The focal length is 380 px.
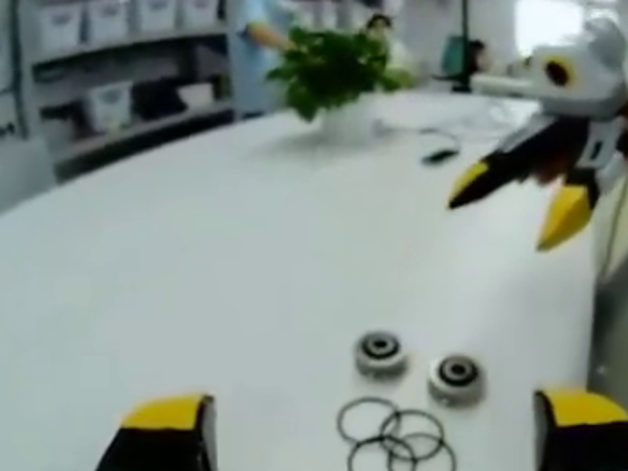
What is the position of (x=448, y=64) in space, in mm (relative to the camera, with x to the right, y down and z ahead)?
(767, -1011, 1953)

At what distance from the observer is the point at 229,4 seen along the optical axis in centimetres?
219.2

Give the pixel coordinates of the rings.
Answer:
(398, 445)

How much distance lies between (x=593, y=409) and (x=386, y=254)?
1.208 feet

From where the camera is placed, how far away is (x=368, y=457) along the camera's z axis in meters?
0.21

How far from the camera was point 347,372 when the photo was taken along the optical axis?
286 millimetres

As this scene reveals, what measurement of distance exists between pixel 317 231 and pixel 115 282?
283mm

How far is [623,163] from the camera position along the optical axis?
0.675 ft

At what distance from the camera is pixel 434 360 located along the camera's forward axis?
284mm

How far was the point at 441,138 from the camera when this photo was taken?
94.7cm

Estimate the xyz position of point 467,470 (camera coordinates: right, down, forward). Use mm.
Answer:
(91, 151, 191)

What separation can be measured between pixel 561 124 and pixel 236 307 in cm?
35.2

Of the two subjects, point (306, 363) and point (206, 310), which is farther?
point (206, 310)

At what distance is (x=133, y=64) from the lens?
2313 millimetres

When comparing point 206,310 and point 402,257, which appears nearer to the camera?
point 206,310

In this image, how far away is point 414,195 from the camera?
23.61 inches

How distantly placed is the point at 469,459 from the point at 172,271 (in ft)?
1.27

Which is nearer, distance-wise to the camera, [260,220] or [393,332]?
[393,332]
